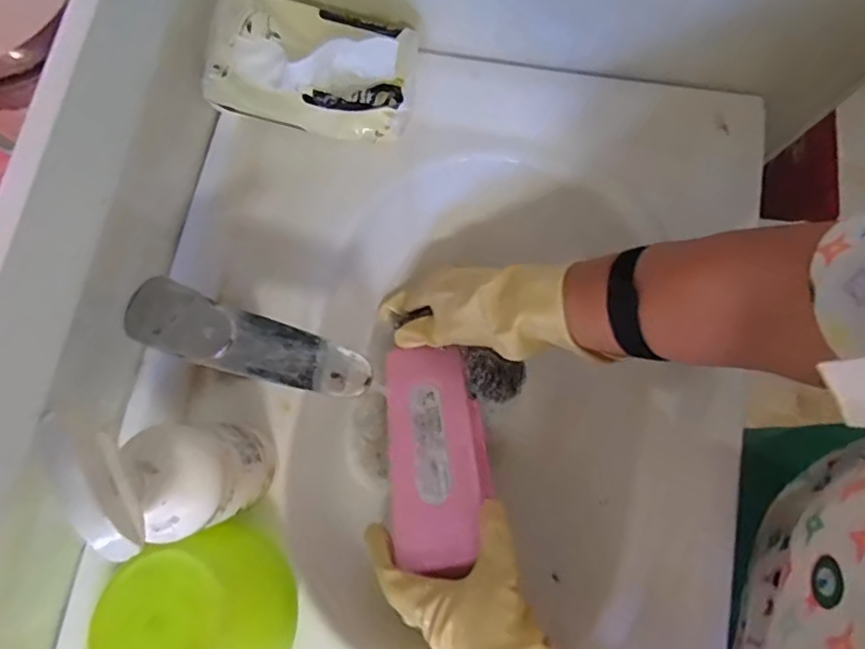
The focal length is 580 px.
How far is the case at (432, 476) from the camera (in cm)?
51.0
